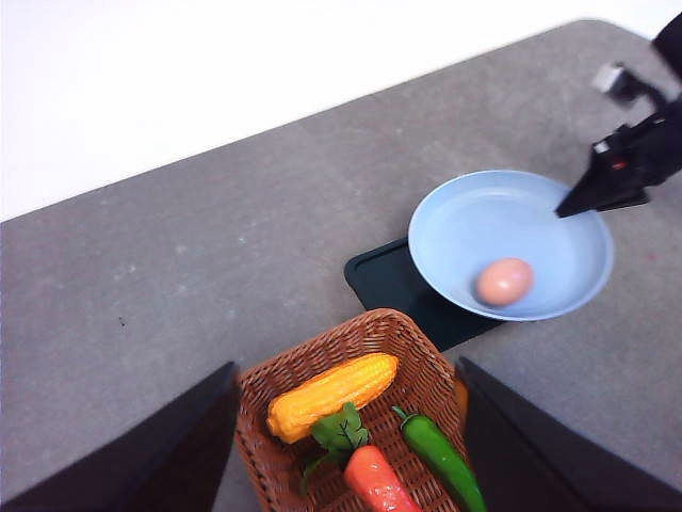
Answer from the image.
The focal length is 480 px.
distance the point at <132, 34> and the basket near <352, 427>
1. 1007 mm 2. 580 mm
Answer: 2
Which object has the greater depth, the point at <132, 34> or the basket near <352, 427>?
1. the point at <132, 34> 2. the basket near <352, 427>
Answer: 1
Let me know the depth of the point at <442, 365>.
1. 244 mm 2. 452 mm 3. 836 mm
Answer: 2
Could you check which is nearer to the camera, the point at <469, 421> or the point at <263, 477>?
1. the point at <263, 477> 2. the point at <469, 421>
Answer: 2
